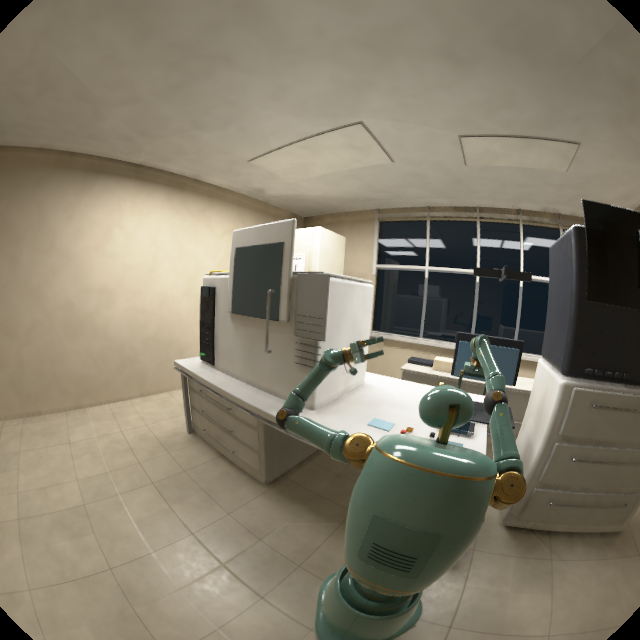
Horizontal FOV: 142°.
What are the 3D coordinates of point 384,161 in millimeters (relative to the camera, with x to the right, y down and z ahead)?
(703, -1728, 2400)

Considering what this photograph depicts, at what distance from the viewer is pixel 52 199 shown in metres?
1.473

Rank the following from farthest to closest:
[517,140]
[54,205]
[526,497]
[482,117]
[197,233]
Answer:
[197,233], [54,205], [517,140], [482,117], [526,497]

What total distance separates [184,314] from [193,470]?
85.29 inches

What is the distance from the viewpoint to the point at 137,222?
2.444 meters

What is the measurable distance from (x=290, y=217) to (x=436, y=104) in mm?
3665

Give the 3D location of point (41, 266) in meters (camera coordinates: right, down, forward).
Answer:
(-2.929, -0.563, 1.537)

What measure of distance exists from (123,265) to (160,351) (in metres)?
1.212

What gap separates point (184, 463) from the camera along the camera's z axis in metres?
1.735

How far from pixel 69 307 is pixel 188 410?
1812mm

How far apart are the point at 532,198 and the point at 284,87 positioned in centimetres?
319.0

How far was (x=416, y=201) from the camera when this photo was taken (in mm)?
3475

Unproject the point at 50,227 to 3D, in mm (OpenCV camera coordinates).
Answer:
(-2865, -983, 1541)

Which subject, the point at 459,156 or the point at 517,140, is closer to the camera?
the point at 517,140

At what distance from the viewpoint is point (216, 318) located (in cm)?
197.2

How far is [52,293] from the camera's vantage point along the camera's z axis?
1695 millimetres

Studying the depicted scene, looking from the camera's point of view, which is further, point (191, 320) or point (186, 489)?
point (191, 320)

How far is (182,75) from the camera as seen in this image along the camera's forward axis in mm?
1043

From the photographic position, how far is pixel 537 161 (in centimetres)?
153.4

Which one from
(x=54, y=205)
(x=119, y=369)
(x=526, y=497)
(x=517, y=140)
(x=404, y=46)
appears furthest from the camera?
(x=119, y=369)

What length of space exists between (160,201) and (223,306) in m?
2.045

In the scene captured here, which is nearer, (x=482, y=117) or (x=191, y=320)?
(x=482, y=117)

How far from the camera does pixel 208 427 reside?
204.8cm
